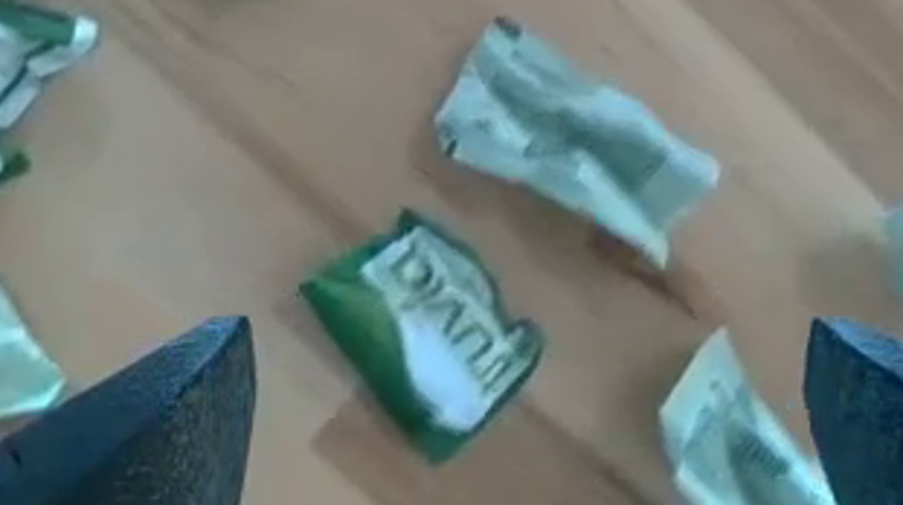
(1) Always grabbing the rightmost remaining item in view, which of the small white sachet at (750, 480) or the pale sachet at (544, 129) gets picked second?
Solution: The pale sachet.
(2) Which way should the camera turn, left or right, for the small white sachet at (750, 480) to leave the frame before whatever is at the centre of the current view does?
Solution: Left.
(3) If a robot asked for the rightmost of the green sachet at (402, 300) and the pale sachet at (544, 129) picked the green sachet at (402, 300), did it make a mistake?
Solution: Yes.
